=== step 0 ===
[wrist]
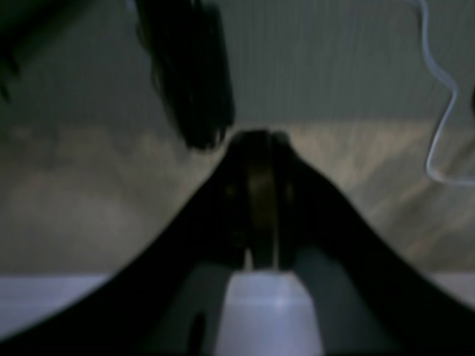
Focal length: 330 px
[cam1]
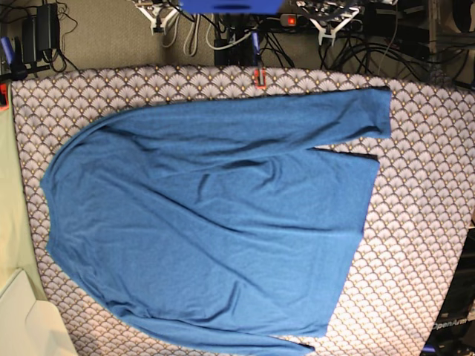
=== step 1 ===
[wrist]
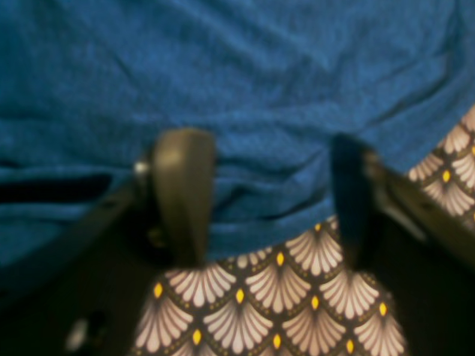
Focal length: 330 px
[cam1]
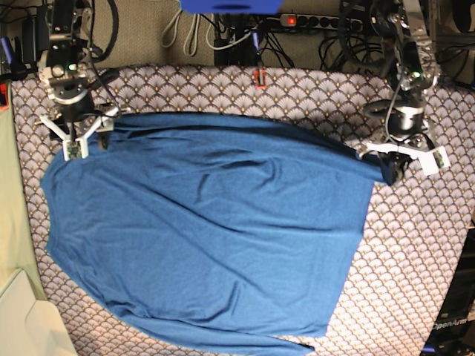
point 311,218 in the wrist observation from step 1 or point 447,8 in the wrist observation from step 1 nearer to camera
Point 311,218 in the wrist observation from step 1.
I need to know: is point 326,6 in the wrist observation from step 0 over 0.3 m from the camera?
Yes.
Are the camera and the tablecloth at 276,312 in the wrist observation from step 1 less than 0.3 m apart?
Yes.
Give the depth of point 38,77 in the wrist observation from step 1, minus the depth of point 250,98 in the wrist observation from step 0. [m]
-0.523 m.
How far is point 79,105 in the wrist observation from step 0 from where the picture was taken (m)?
0.714 m.
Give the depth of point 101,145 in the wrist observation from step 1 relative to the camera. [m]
0.153 m.
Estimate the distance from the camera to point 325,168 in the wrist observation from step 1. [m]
0.172 m.
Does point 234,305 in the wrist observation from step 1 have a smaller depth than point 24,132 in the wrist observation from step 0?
Yes.
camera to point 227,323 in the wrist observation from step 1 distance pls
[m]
0.159 m.
